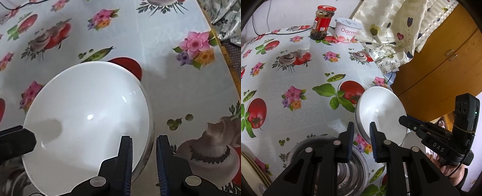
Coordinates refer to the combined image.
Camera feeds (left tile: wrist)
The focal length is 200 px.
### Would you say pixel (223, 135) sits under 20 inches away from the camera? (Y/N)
Y

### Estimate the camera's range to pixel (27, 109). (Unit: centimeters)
28.7 centimeters

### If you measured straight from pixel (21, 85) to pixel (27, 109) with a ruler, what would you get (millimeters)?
62 millimeters

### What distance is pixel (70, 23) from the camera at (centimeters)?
35.7 centimeters

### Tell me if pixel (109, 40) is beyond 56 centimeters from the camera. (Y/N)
N

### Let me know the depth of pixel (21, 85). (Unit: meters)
0.324 meters

